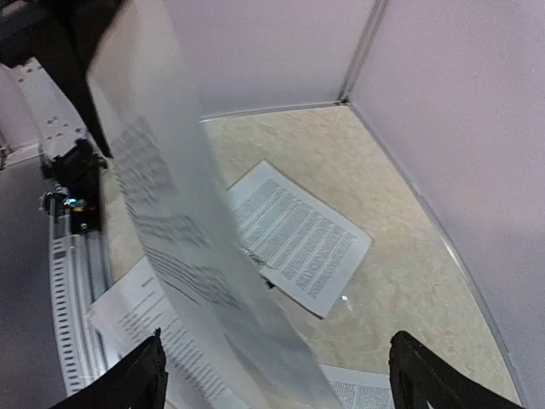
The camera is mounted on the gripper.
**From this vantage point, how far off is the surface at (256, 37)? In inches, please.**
Maybe 24.5 in.

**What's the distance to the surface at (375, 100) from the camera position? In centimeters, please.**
It's 77.7 cm away.

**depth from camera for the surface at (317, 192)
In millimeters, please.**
It's about 633 mm away.

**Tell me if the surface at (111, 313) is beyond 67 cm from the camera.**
nope

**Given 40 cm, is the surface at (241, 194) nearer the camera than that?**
nope

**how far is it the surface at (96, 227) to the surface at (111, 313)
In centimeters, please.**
About 17.3 cm, straight-line.

